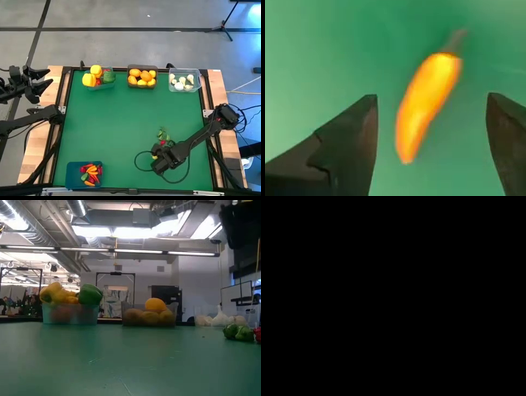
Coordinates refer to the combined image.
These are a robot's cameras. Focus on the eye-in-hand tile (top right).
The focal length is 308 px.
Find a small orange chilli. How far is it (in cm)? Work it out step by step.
Location: (426, 101)
Opposite edges: (396, 150), (462, 29)
Size in pixels = √((462 - 396)² + (150 - 29)²) = 138 px
True size ≈ 6.4 cm
Distance from the camera = focal length × true size / size in pixels = 308 × 6.4 / 138 = 14.3 cm
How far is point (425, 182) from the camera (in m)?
0.16
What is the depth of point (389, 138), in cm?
15.5
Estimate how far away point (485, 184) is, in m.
0.16
